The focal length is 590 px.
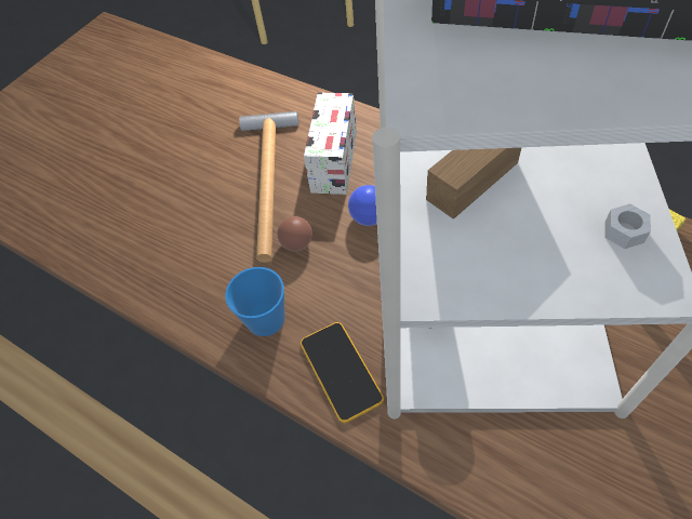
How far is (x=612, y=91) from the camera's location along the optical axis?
0.381 meters

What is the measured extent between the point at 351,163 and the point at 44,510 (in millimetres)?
1208

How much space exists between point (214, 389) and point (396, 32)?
1384mm

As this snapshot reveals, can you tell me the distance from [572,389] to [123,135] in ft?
3.039

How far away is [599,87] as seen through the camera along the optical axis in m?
0.384

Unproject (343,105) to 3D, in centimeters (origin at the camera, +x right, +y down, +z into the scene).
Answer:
(-0.5, -26.7, 101.6)

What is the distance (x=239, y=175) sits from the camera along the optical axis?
3.508 ft

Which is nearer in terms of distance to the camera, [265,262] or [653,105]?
[653,105]

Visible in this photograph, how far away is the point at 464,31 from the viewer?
1.402ft

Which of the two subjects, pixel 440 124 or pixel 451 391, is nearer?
pixel 440 124

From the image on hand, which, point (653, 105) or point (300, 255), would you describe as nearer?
point (653, 105)

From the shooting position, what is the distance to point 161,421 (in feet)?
5.267

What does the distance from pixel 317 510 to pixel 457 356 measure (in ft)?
2.688

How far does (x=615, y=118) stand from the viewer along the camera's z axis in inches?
14.46

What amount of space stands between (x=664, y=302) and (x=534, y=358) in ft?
0.873

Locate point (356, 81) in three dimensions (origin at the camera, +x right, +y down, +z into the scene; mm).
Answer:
(41, -706, 2327)

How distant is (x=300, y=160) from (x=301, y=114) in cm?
12.4

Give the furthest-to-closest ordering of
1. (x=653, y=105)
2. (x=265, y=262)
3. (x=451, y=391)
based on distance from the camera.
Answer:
1. (x=265, y=262)
2. (x=451, y=391)
3. (x=653, y=105)

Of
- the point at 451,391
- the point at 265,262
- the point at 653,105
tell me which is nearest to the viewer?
the point at 653,105

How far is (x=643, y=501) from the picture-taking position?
2.346 feet

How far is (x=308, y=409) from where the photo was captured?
0.813 m

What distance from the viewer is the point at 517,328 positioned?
0.841 m

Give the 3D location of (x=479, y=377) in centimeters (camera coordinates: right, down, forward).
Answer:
(18.3, 16.2, 80.4)
